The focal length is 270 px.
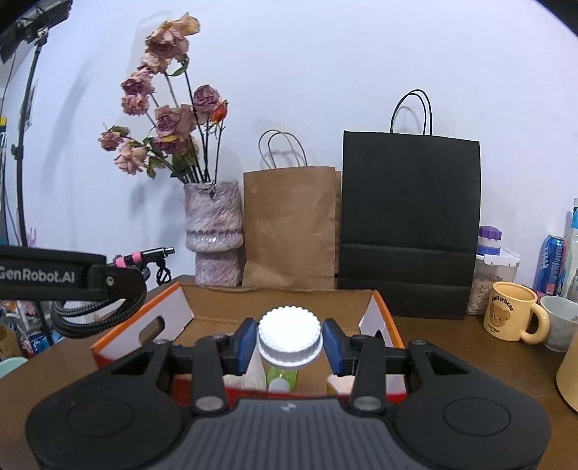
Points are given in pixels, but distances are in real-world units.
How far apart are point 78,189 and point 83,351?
2.905 feet

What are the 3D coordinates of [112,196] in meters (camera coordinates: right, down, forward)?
(-0.631, -0.231, 0.788)

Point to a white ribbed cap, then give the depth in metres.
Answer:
[289, 334], 0.138 metres

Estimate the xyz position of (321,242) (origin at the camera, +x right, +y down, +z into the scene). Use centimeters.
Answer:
(6.3, -3.7, 53.5)

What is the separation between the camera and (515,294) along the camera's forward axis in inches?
14.62

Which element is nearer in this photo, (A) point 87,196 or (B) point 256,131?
(B) point 256,131

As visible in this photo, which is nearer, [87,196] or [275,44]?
[275,44]

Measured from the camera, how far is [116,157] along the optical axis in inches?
17.37

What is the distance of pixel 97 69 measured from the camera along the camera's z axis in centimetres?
68.0

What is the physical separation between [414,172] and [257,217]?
339mm

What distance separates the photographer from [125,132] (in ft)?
1.733

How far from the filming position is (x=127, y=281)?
11.8 cm

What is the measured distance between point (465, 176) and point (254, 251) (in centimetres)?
46.4

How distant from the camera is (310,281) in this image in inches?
21.66

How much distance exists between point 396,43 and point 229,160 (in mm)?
503

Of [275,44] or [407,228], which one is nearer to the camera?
[407,228]

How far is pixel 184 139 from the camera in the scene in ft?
1.459

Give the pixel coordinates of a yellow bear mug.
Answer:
(512, 314)

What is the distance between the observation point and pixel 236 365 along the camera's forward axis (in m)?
0.092
